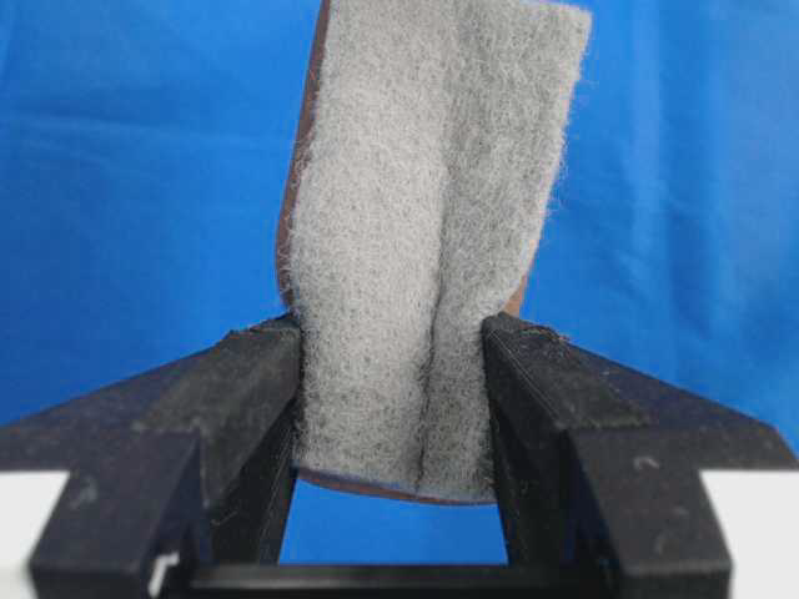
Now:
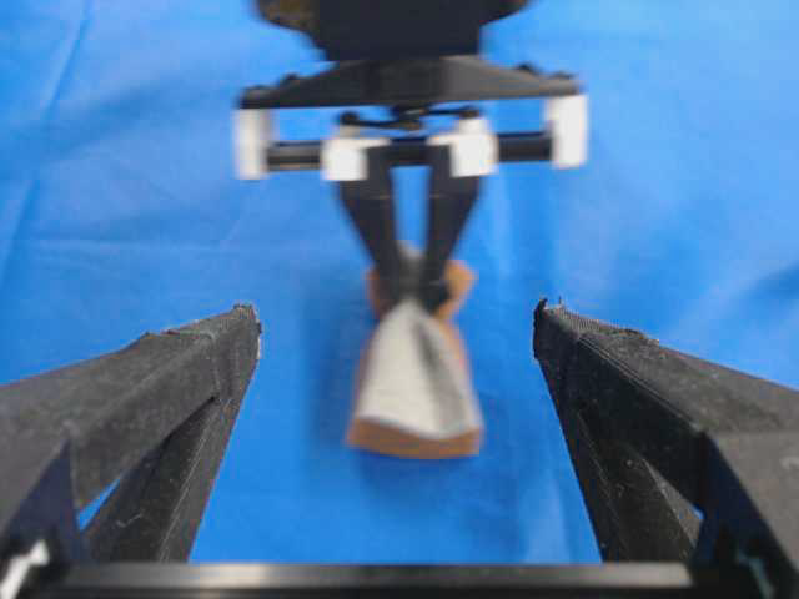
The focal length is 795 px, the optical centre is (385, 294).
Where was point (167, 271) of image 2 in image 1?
[197, 168]
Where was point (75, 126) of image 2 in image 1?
out of view
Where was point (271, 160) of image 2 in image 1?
moved
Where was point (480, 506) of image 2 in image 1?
hidden
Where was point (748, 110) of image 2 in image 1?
out of view
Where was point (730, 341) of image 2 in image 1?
out of view
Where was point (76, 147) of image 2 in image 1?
out of view
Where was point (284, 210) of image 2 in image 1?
hidden
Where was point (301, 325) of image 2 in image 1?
hidden
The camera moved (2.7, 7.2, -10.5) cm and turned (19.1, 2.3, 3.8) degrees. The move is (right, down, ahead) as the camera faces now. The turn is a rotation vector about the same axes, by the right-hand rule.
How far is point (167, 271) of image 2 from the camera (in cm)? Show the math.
Same point in image 1: (197, 168)
Lens distortion: small
Corrected for the turn = (197, 168) rotated by (-19.1, -2.3, -3.8) degrees = (162, 450)
Disparity in y = 450 - 271 = 179 px
Pixels from centre = 450 - 294 = 156 px
Depth = (focal length · move down - pixels from centre · move ahead) / disparity = (795 · 7.2 - 156 · (-10.5)) / 179 = (5724 - (-1638)) / 179 = 7362 / 179 = 41.1 cm
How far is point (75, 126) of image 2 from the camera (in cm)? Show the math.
Same point in image 1: out of view, so can't triangulate
Estimated depth ≈ 46.1 cm
